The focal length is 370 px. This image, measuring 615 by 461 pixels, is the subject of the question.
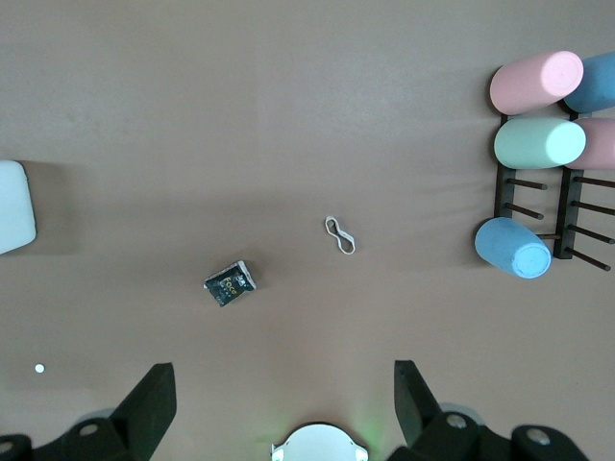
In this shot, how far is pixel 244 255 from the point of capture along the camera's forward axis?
64.1cm

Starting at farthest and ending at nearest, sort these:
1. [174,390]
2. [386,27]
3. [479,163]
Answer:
[479,163]
[386,27]
[174,390]

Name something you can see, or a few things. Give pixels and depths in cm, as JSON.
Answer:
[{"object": "black wrapper", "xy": [229, 282], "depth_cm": 62.5}]

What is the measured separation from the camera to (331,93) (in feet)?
1.871

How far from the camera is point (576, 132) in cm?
45.3

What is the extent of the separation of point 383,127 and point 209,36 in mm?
297

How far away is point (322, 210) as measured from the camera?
2.024ft

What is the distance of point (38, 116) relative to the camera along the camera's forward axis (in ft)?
1.945

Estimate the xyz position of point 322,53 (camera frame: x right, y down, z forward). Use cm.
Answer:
(1.9, -26.9, 55.6)

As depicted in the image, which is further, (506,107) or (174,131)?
(174,131)

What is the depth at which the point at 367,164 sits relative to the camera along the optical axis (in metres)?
0.595

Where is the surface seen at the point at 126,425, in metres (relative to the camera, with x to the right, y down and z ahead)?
(-0.056, 0.059, 0.113)

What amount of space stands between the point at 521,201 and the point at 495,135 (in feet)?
0.380

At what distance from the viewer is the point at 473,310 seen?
0.652 m

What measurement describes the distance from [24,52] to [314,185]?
493mm

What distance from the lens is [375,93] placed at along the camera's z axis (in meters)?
0.568

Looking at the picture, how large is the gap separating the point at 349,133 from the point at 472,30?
23.1 centimetres

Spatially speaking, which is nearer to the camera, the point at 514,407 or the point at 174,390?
the point at 174,390
